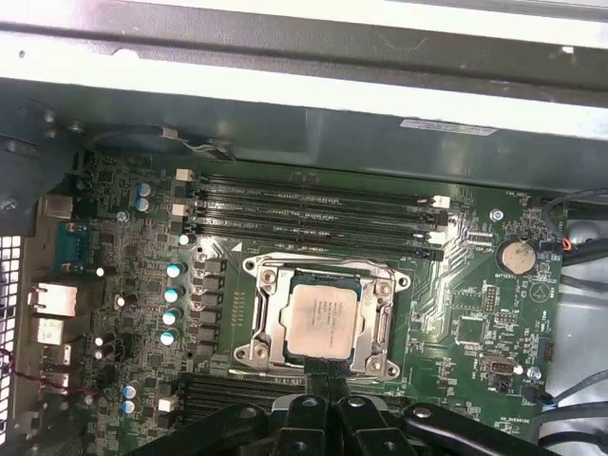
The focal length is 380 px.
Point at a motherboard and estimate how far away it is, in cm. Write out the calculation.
Position in the image: (241, 270)
Endpoints: (102, 304), (556, 304)
Size in the image = 556 - 102 = 454 px
True size ~ 28.6 cm
Distance = focal length * true size / size in the image = 380 * 28.6 / 454 = 23.9 cm
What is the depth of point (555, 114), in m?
0.082
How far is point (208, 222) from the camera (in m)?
0.232
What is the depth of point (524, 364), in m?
0.234
